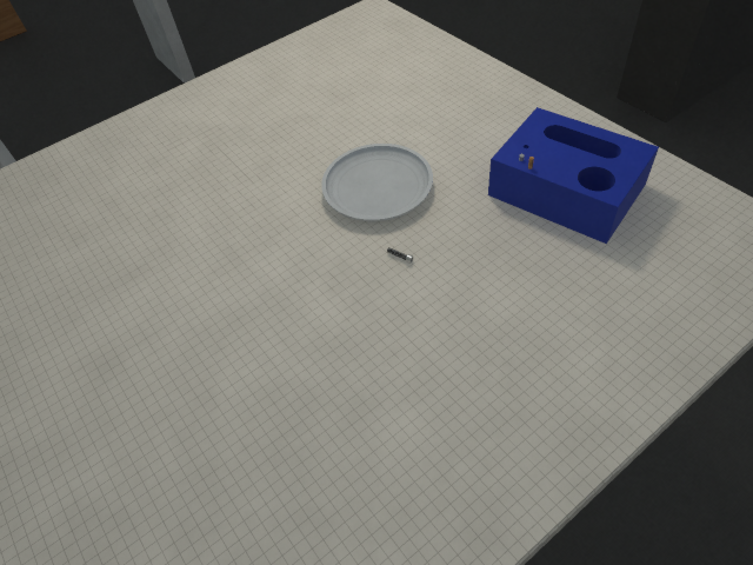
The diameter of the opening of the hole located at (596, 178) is 0.04 m.
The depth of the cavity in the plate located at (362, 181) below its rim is 0.01 m.
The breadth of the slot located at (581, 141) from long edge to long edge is 0.03 m.
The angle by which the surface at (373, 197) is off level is 0°.
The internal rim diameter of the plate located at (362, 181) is 0.13 m.
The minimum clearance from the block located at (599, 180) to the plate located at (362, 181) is 0.07 m.
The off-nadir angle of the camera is 39°.
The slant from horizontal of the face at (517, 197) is 90°.
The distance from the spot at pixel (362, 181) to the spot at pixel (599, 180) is 0.28 m.
